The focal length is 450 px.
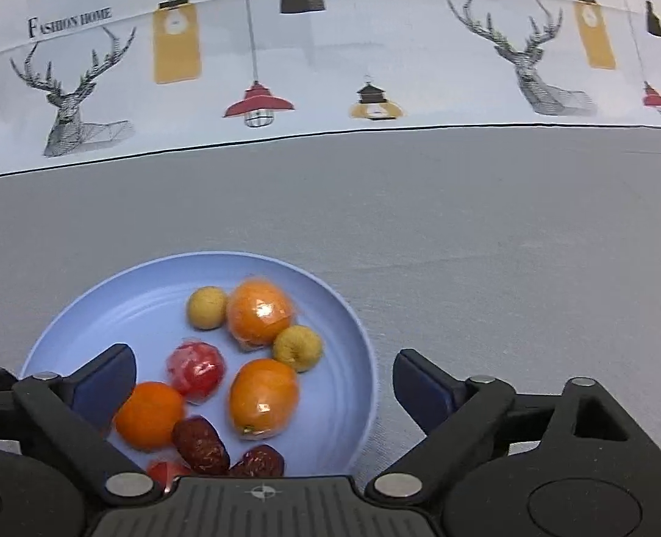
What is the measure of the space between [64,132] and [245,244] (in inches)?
13.56

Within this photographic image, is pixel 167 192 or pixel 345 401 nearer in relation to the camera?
pixel 345 401

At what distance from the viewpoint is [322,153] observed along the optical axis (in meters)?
0.45

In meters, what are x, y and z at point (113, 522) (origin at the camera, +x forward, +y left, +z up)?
(0.047, 0.026, -0.033)

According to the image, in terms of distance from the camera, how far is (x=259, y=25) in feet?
1.69

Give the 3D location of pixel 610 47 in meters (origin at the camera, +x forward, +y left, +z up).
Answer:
(0.559, -0.456, 0.332)

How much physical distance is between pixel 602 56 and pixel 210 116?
1.932 ft

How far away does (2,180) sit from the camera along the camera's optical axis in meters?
0.44

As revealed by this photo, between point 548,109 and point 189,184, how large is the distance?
17.94 inches

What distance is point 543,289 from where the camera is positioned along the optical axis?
0.994 ft

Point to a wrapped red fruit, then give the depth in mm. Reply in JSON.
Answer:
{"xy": [197, 369], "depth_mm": 225}

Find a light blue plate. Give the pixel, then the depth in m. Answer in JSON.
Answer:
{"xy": [343, 386], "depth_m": 0.242}

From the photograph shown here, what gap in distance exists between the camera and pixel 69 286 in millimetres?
313

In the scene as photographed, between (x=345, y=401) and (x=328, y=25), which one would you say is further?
(x=328, y=25)

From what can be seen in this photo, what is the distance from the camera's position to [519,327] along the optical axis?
0.28m

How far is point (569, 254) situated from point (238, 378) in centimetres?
26.9

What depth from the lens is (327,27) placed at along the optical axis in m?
0.52

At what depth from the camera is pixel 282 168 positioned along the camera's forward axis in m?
0.43

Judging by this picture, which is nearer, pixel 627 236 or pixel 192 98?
pixel 627 236
